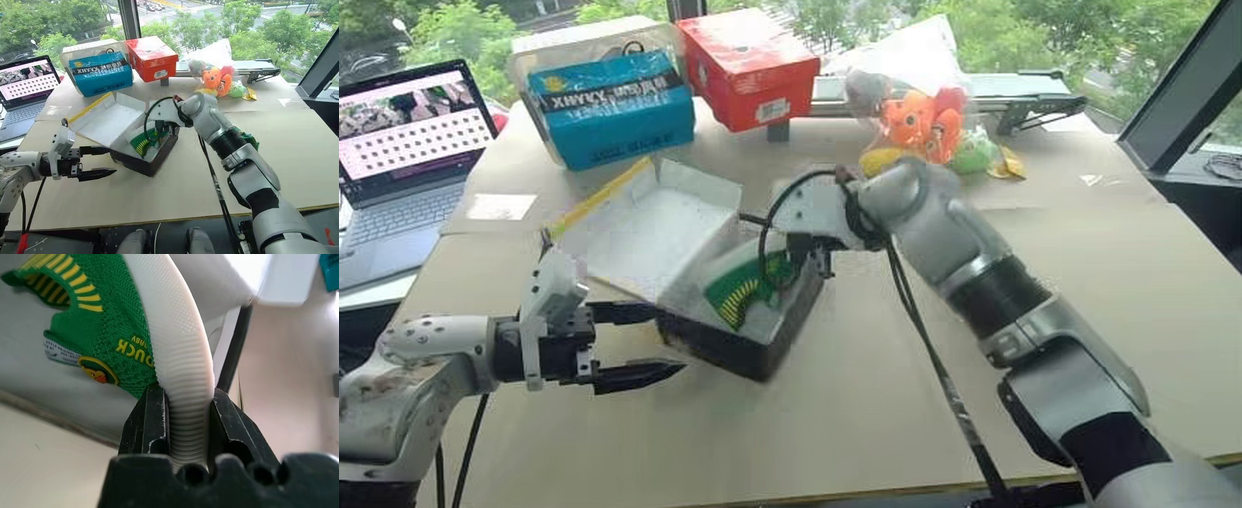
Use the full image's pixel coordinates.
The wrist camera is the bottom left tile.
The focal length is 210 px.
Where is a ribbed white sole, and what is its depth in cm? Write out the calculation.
Location: (183, 387)
Opposite edges: (154, 361), (209, 348)
Span in pixels = √((209 − 154)² + (361 − 348)²) = 57 px
Actual span ≈ 2.3 cm
Depth = focal length × actual span / span in pixels = 210 × 2.3 / 57 = 8.5 cm
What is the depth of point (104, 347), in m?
0.10
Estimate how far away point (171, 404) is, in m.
0.08
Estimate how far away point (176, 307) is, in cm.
8.0
